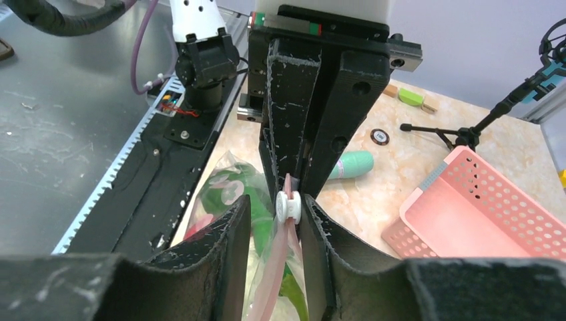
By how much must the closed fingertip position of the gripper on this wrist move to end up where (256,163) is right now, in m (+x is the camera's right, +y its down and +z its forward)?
(-0.042, -0.019, 0.346)

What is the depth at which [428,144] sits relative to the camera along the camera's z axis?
59.5 centimetres

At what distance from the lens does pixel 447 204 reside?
52.1cm

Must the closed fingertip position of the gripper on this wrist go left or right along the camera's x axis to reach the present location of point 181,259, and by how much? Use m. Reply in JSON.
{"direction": "left", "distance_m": 0.022}

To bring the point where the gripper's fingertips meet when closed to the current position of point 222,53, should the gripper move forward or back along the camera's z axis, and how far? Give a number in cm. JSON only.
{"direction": "forward", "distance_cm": 27.4}

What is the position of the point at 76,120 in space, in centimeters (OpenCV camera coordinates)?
(-33.9, -6.8, 46.7)

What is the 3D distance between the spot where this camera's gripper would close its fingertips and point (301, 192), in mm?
16

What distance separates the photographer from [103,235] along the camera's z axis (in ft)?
1.26

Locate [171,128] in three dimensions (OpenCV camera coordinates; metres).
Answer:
(-0.190, -0.058, 0.489)

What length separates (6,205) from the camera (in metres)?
0.38

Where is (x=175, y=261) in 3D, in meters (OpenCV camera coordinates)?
(-0.027, 0.024, 0.071)

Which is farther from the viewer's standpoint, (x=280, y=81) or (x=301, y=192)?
(x=301, y=192)

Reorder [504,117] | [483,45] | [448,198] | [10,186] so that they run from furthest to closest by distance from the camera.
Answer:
[504,117]
[483,45]
[448,198]
[10,186]

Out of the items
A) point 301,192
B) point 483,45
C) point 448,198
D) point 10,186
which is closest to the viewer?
point 301,192

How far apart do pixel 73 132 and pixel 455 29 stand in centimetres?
77.4

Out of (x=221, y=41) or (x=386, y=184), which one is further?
(x=386, y=184)

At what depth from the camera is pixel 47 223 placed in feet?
1.24

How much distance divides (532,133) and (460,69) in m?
0.23

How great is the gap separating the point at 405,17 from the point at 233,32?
0.38m

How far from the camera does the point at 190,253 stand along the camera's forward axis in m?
0.08

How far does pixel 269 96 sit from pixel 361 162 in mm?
383

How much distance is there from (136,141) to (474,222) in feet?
1.97

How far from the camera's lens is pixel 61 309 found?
30 mm

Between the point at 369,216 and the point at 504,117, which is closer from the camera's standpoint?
the point at 369,216

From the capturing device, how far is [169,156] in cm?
46.7

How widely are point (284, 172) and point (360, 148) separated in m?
0.43

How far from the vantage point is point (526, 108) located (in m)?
0.73
